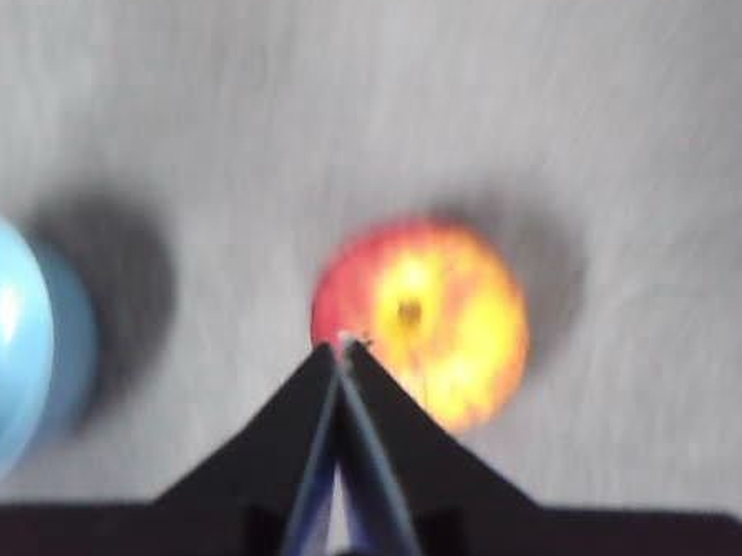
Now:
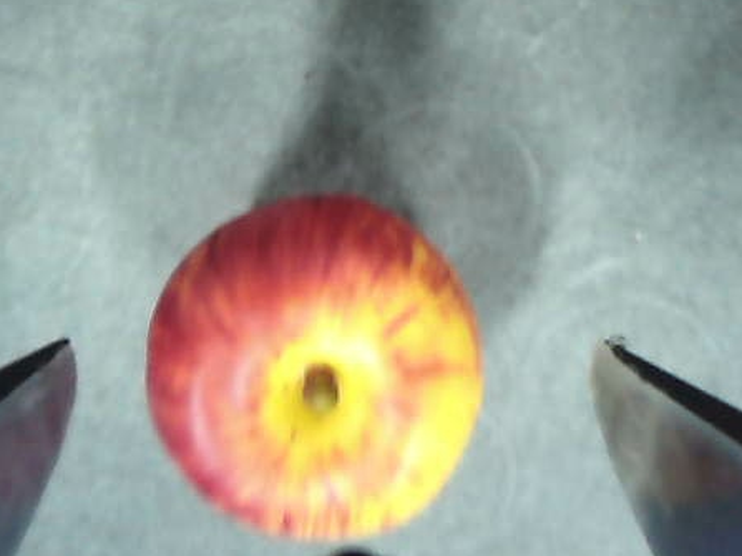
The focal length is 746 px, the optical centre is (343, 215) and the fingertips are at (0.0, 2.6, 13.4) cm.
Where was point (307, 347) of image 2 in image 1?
[397, 282]
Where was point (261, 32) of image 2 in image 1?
[392, 169]
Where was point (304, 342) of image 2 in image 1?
[395, 279]
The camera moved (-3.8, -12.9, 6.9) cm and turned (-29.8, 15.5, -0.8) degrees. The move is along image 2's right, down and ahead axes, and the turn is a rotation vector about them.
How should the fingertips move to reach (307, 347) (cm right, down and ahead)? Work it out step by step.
Match in image 1: (397, 282)
Lens distortion: small
With the camera's turn undone = (397, 282) rotated by (29.8, -15.5, 0.8) degrees = (185, -134)
Disparity in y = -134 - 347 = -481 px
Pixels from centre = -134 - 215 = -349 px
Depth = (focal length · move down - pixels from centre · move ahead) / disparity = (746 · (-12.9) - (-349) · 6.9) / (-481) = (-9623.4 - (-2408.1)) / (-481) = -7215.3 / (-481) = 15.0 cm
Right of the camera = (x - centre x) · depth / focal length = (307 - 343) · 15.0 / 746 = -0.7 cm
Down from the camera = (y - centre y) · depth / focal length = (347 - 215) · 15.0 / 746 = 2.7 cm
From the fingertips = (right, down, depth) - fingertips = (-0.7, 2.7, 15.0) - (0.0, 2.6, 13.4) = (-0.7, 0.1, 1.6) cm
Between the fingers? maybe
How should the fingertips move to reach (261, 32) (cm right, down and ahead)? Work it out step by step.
Match in image 1: (392, 169)
Lens distortion: small
With the camera's turn undone = (392, 169) rotated by (29.8, -15.5, 0.8) degrees = (176, -285)
Disparity in y = -285 - 32 = -317 px
Pixels from centre = -285 - 215 = -500 px
Depth = (focal length · move down - pixels from centre · move ahead) / disparity = (746 · (-12.9) - (-500) · 6.9) / (-317) = (-9623.4 - (-3450)) / (-317) = -6173.4 / (-317) = 19.5 cm
Right of the camera = (x - centre x) · depth / focal length = (261 - 343) · 19.5 / 746 = -2.1 cm
Down from the camera = (y - centre y) · depth / focal length = (32 - 215) · 19.5 / 746 = -4.8 cm
From the fingertips = (right, down, depth) - fingertips = (-2.1, -4.8, 19.5) - (0.0, 2.6, 13.4) = (-2.1, -7.4, 6.1) cm
Between the fingers? no
